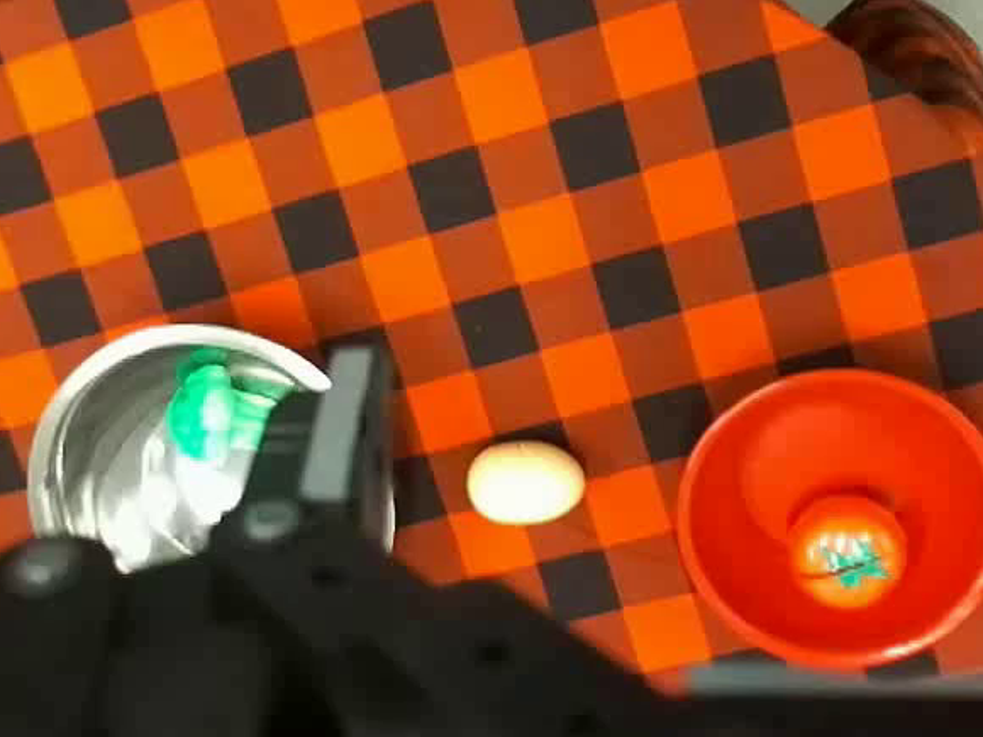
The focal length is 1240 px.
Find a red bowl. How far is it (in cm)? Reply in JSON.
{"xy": [838, 434], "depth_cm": 67.6}
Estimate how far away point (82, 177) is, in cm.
70.9
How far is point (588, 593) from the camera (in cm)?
72.5
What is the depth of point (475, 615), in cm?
9.7
